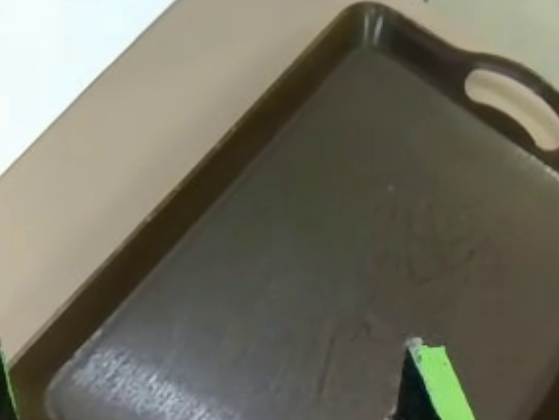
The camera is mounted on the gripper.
Measured in 3D, the distance from the point at x=412, y=193 to the point at x=393, y=44 is 12 cm.
The estimated depth of the point at x=393, y=44 from the camera is 52 cm.
The z-distance from the camera to the point at x=289, y=222 is 46 cm.
The camera is separated from the point at x=508, y=267 by 46 cm.
